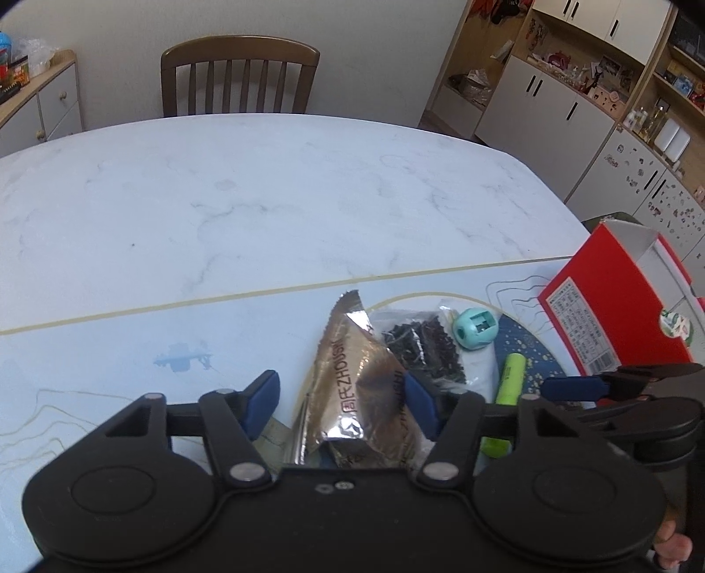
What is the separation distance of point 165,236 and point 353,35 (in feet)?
3.360

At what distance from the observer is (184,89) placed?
705 millimetres

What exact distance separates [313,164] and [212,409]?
0.982 feet

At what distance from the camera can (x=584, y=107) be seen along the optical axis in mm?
1351

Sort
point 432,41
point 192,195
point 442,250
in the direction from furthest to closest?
point 432,41 → point 442,250 → point 192,195

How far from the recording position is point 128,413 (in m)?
0.074

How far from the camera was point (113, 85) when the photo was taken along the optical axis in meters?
0.640

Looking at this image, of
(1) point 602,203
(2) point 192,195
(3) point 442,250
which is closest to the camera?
(2) point 192,195

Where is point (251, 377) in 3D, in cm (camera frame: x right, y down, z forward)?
(-5.5, 4.4, 18.1)

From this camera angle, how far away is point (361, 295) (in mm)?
237

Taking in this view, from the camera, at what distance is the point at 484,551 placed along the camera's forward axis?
0.126 feet

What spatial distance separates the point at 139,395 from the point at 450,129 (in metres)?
2.986

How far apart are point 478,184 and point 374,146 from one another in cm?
14.9

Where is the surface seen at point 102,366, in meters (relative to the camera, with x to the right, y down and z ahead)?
(-0.147, 0.040, 0.155)

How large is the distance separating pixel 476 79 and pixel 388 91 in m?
1.761

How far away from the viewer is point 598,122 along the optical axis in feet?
4.274

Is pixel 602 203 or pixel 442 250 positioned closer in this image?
pixel 442 250

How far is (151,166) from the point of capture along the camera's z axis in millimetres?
273

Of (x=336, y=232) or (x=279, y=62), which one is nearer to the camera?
(x=336, y=232)

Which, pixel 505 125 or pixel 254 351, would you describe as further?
pixel 505 125

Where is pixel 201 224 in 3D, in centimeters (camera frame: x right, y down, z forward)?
(-11.6, -6.1, 24.1)

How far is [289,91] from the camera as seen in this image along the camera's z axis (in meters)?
0.841

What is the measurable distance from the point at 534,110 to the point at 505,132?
12.61 inches
